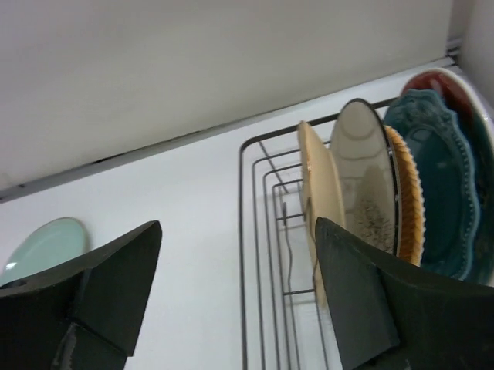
Question: Tell me the sideways distance I'd have to cover to line up with the dark teal plate near (417,115).
[A] 6.6in right
[B] 6.6in left
Answer: A

Question: What distance along the pointing axis separates the jaws from the dark teal plate near (417,115)?
[A] 13.1in
[B] 6.1in
[C] 28.0in
[D] 60.0in
Answer: B

